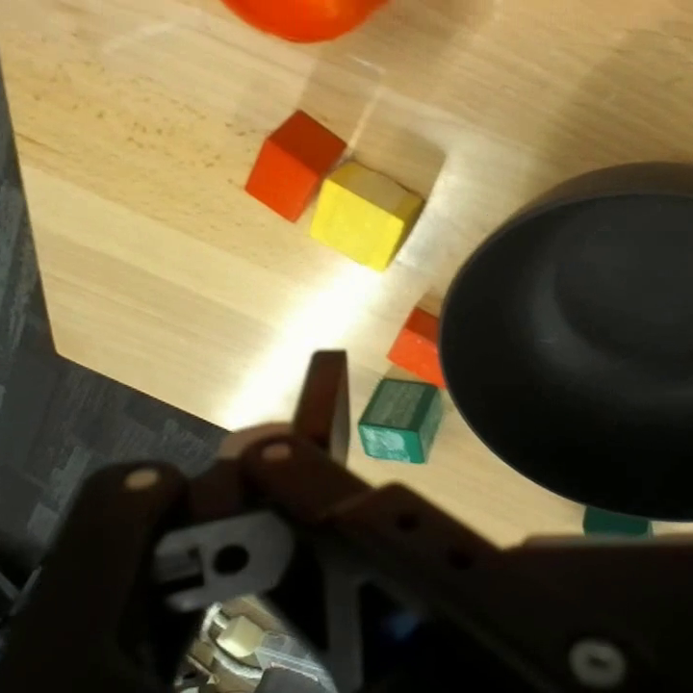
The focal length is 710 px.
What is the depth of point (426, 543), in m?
0.086
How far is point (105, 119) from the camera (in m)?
0.364
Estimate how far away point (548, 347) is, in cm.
35.3
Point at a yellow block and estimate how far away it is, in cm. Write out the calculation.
Location: (369, 208)
Edge pixels: (321, 191), (404, 237)
Apparent size = sqrt((404 - 321)^2 + (237 - 191)^2) = 95 px
Real size: about 4.2 cm
Distance = focal length * real size / apparent size = 710 * 4.2 / 95 = 31.4 cm
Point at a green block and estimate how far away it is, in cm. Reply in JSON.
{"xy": [398, 424], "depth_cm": 39.2}
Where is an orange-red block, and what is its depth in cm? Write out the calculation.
Location: (299, 152)
Edge pixels: (265, 204), (320, 124)
Apparent size = sqrt((320 - 265)^2 + (204 - 124)^2) = 97 px
Real size: about 4.4 cm
Distance = focal length * real size / apparent size = 710 * 4.4 / 97 = 32.2 cm
